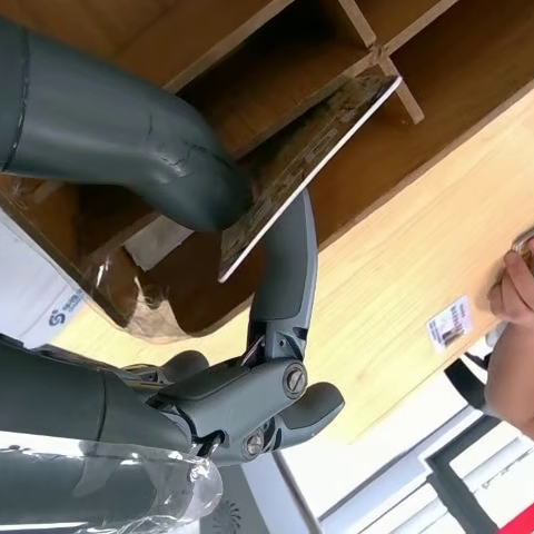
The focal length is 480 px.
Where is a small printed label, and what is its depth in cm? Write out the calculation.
Location: (452, 325)
Endpoints: (431, 339), (470, 311)
Size in pixels = sqrt((470 - 431)^2 + (339 - 311)^2) = 48 px
Actual size: about 5.4 cm
Depth = focal length * actual size / size in pixels = 480 * 5.4 / 48 = 54.0 cm
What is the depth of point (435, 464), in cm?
336.9
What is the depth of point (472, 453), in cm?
348.1
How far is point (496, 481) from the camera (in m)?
3.777
